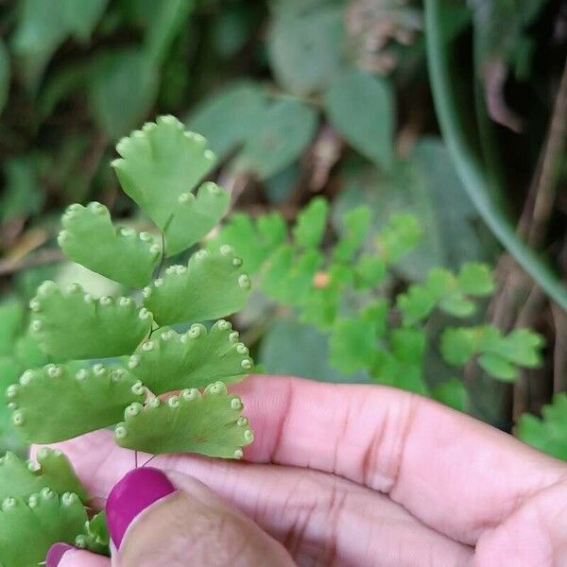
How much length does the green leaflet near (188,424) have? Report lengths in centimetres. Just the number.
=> 1.9
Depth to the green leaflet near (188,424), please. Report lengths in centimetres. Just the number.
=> 16.8
